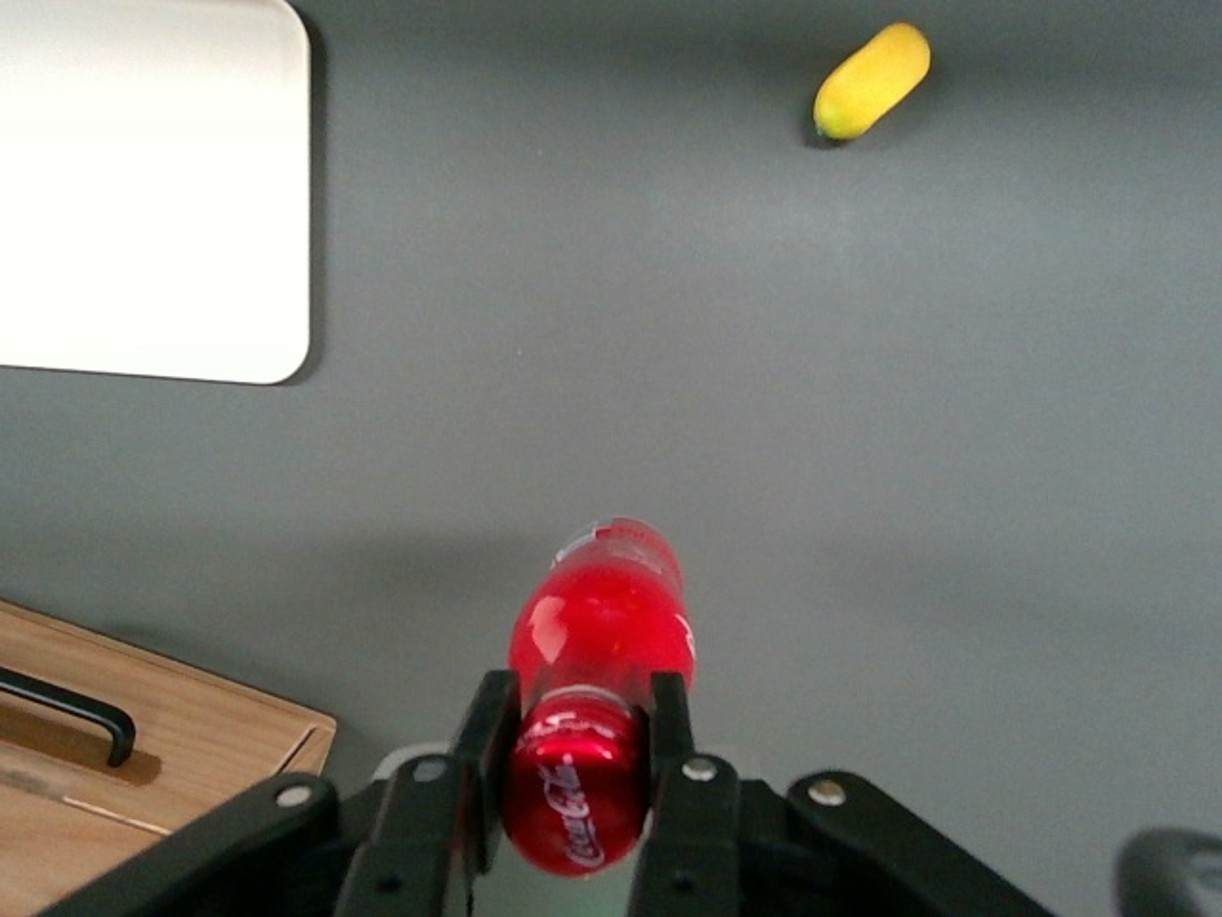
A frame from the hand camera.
If I poke the right side of the small red coke bottle at (598, 669), as seen in the image, does it move closer to the black handle?
1: no
2: yes
2
If the small red coke bottle at (598, 669) were packed so it is in the same image column as the black handle, would that mean pushing it right?
1: yes
2: no
2
Which of the black handle or the small red coke bottle at (598, 669) could a straight wire from the camera reach using the shorter length?
1: the small red coke bottle
2: the black handle
1
